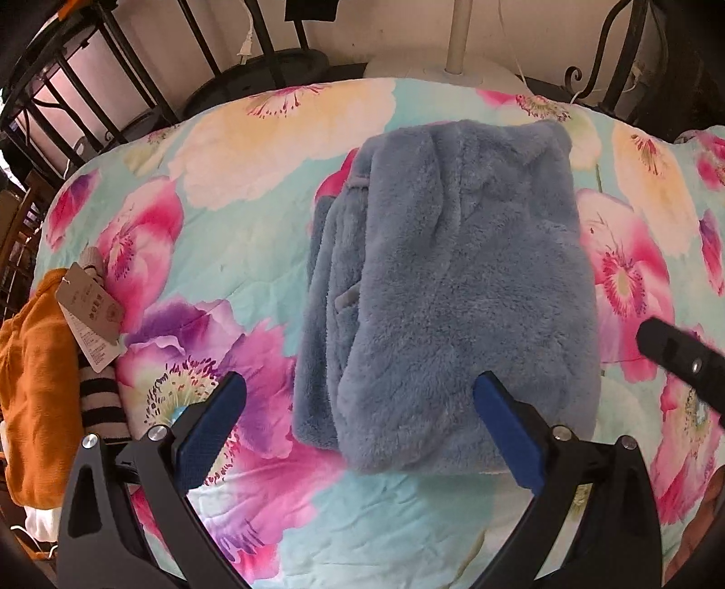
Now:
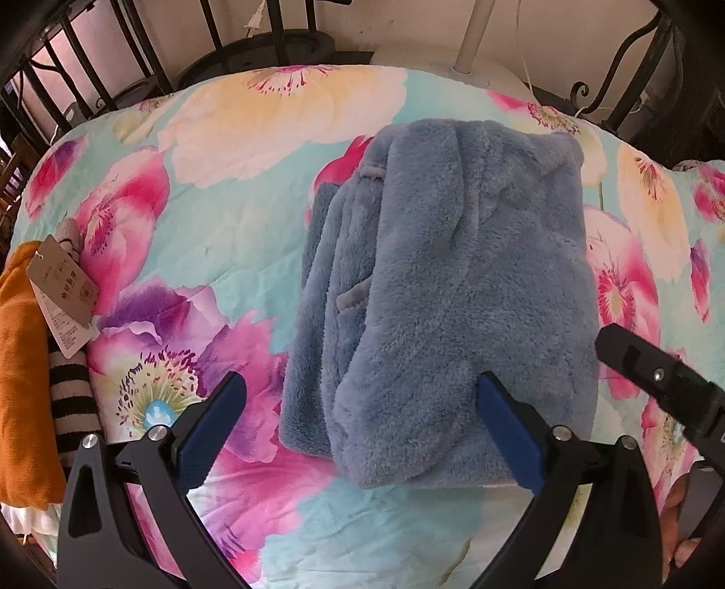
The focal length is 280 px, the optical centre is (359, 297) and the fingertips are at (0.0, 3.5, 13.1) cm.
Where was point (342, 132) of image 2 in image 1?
[338, 146]
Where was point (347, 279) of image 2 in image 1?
[342, 282]
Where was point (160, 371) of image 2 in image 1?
[184, 379]
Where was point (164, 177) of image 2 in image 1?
[178, 204]
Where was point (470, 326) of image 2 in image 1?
[456, 316]
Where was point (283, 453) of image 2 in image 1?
[298, 448]
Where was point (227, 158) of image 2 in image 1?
[234, 181]
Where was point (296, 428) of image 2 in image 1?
[306, 422]
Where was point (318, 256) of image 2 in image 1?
[318, 263]
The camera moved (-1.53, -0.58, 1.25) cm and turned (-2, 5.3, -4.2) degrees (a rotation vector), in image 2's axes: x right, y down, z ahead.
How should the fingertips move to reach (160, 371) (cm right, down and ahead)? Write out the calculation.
In image 1: (184, 379)
Lens distortion: too large to triangulate
Depth by eye ≈ 15.7 cm
Right of the camera ≈ -14.2 cm
Down from the camera ≈ 5.3 cm
From the fingertips = (right, down, depth) - fingertips = (-14.2, 5.3, 15.7) - (0.0, 3.5, 13.1) = (-14.2, 1.8, 2.6) cm
Between the fingers? no
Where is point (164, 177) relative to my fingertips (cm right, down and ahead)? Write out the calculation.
In image 1: (178, 204)
Lens distortion: too large to triangulate
Depth by eye ≈ 19.6 cm
Right of the camera ≈ -18.2 cm
Down from the camera ≈ -11.1 cm
From the fingertips = (right, down, depth) - fingertips = (-18.2, -11.1, 19.6) - (0.0, 3.5, 13.1) = (-18.2, -14.6, 6.5) cm
Between the fingers? no
